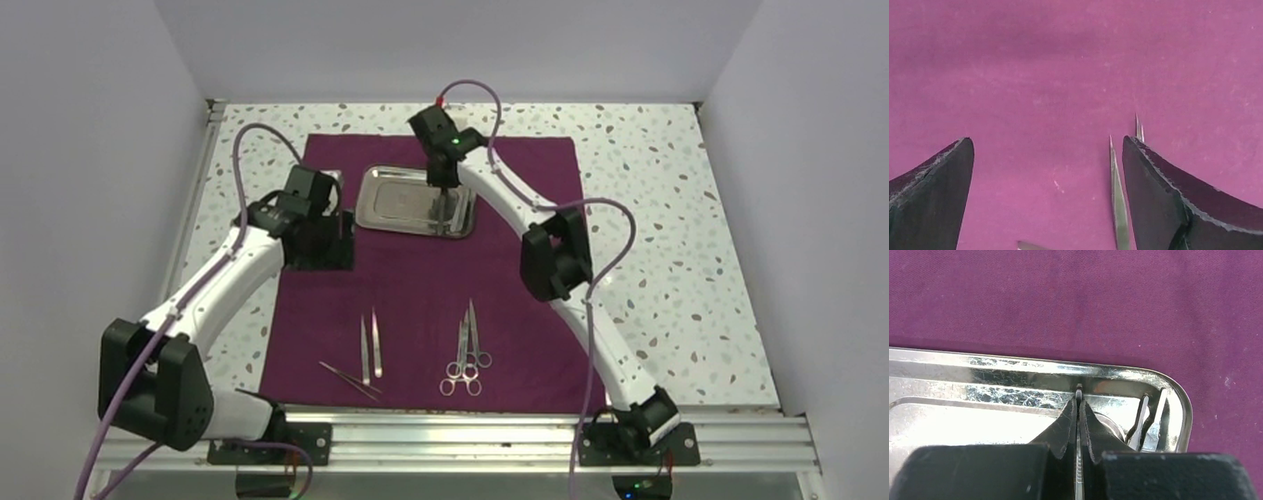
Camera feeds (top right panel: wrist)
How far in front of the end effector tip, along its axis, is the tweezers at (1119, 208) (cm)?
3.2 cm.
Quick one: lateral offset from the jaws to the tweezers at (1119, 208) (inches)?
Right by 1.9 in.
